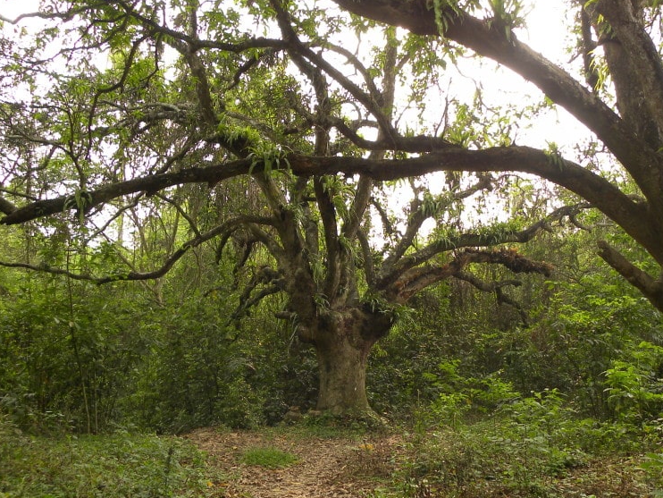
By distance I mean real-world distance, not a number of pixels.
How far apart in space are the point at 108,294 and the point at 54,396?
1.56m

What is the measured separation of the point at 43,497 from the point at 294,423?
6904 mm

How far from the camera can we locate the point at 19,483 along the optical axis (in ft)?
15.5

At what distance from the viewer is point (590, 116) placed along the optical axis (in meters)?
6.05

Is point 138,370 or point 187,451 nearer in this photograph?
point 187,451

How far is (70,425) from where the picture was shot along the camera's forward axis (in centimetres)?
765

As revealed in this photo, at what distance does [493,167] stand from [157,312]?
23.0 ft

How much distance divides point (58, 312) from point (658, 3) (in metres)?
8.94

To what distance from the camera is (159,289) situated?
16.4 meters

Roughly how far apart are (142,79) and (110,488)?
256 inches

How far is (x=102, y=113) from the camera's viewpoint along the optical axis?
32.0ft

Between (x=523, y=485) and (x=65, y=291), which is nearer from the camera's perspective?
(x=523, y=485)

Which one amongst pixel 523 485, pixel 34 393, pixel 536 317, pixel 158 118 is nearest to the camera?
pixel 523 485

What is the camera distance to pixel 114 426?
27.6ft

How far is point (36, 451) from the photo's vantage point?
5453 millimetres

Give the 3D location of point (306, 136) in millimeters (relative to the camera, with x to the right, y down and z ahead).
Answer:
(-475, -2235, 11087)

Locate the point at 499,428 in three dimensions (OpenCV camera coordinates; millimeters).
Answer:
(2043, 2170, 6740)

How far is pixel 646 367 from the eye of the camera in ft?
24.4

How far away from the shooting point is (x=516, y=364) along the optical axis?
12.7 meters

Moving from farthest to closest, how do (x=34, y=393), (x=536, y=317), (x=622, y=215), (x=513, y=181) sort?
(x=536, y=317), (x=513, y=181), (x=34, y=393), (x=622, y=215)

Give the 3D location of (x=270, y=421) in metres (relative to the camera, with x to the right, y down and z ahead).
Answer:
(-1.20, 3.43, 11.45)

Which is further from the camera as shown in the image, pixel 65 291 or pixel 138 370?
pixel 138 370

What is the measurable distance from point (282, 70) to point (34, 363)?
6748 millimetres
